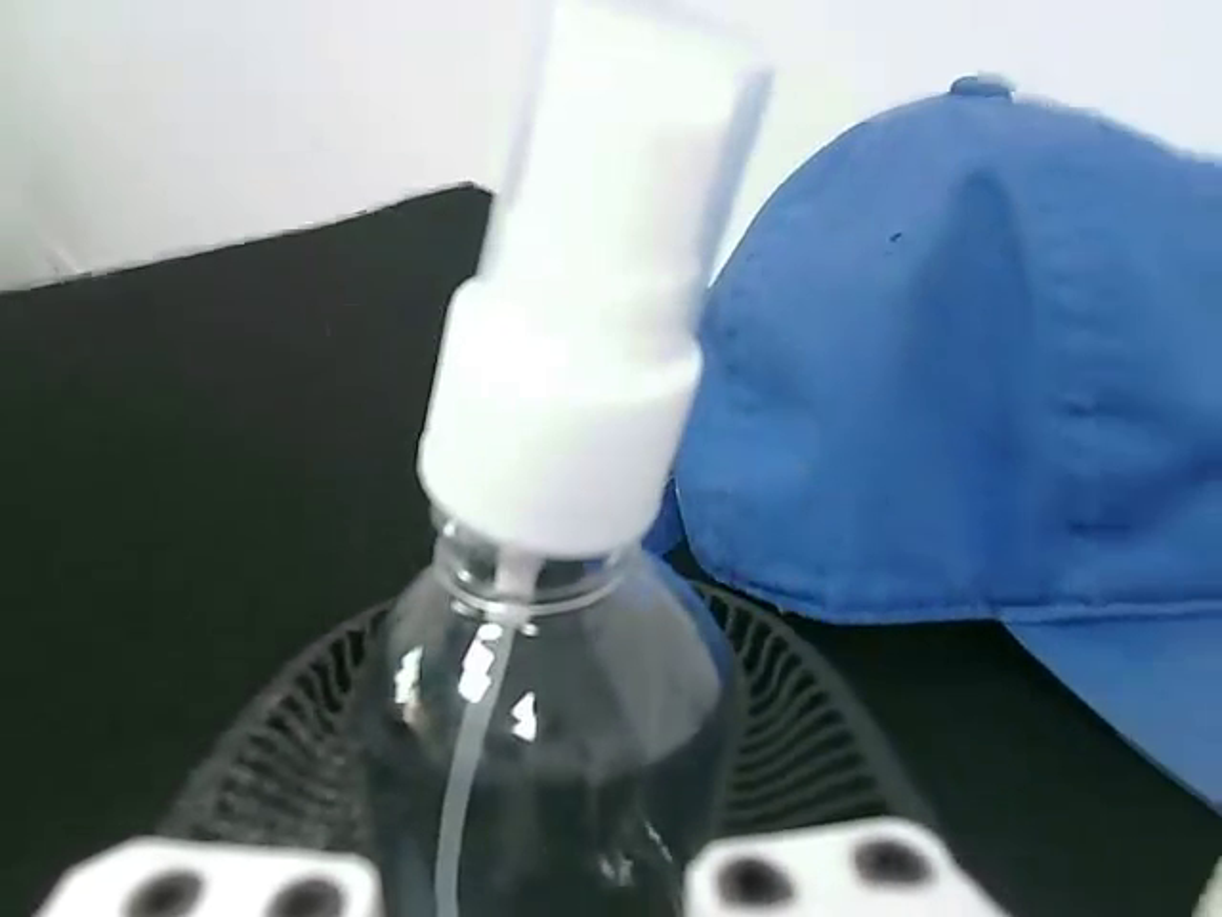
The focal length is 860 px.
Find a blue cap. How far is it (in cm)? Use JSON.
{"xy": [955, 383], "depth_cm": 20.3}
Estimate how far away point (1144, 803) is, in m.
0.184
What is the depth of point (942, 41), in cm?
35.9
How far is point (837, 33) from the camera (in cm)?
38.2
